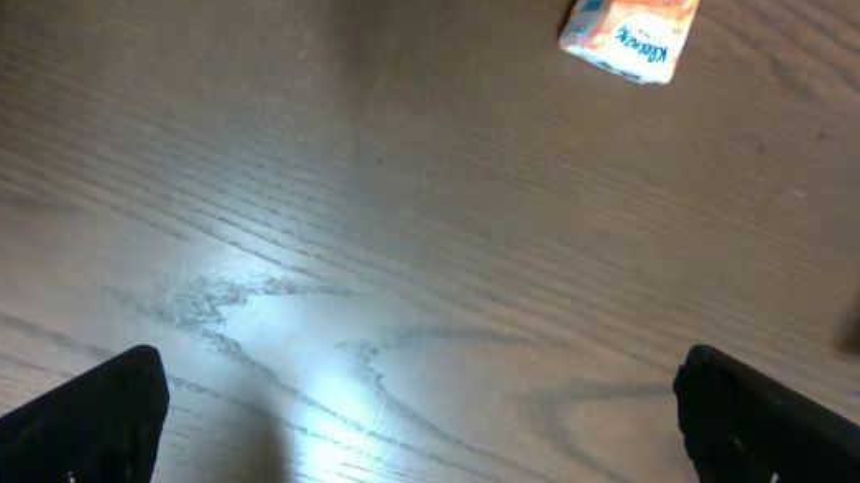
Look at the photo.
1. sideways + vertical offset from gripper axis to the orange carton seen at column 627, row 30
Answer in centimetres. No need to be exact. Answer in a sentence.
Centering the claw on the orange carton means moving it 10 centimetres right and 3 centimetres up.
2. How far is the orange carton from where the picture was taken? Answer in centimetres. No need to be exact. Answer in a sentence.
As far as I can tell, the orange carton is 25 centimetres from the camera.
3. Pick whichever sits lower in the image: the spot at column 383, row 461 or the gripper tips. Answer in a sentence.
The spot at column 383, row 461 is lower in the image.
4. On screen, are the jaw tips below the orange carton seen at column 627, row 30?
Yes.
